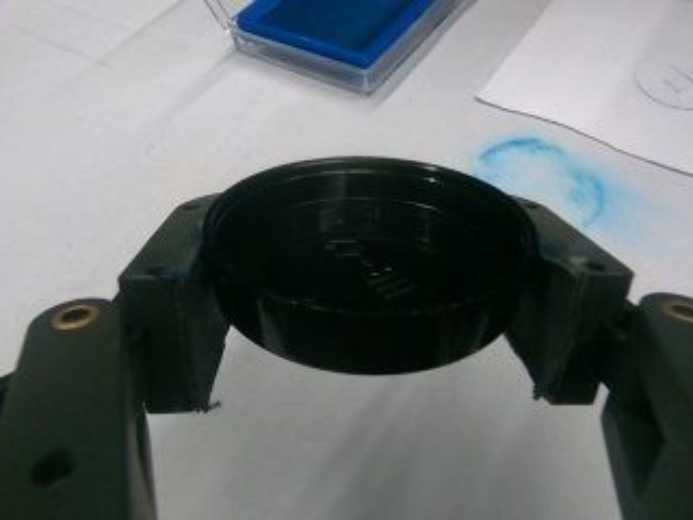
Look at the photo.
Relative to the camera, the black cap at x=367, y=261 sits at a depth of 8.8 centimeters.
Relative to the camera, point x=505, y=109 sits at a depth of 19.9 centimeters.
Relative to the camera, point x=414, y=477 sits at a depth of 12.8 centimeters.
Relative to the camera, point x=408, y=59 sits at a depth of 22.7 centimeters.
